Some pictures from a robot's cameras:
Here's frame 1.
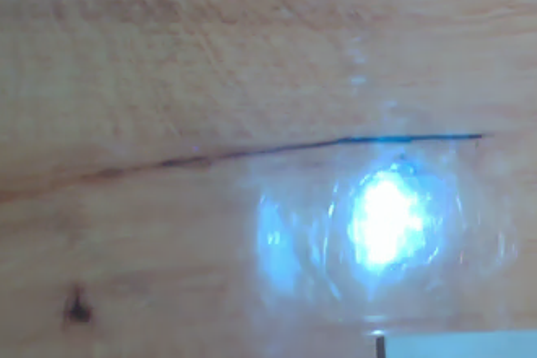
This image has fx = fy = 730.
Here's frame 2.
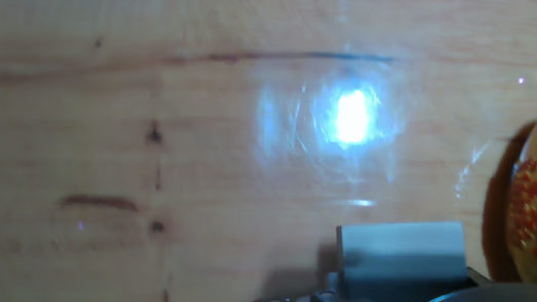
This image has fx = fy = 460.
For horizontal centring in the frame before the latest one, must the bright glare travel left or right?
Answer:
Left
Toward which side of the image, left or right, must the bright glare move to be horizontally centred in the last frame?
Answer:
Left
